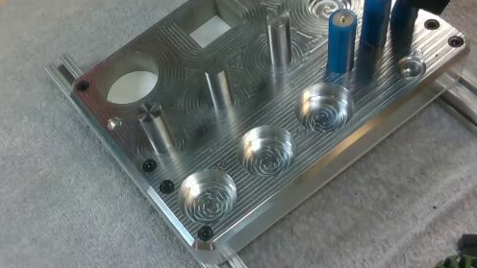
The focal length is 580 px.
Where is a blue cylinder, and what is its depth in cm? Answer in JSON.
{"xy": [342, 20], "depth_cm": 38.3}
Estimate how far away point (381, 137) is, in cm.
42.5
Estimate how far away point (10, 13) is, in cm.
59.5
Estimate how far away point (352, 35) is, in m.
0.39
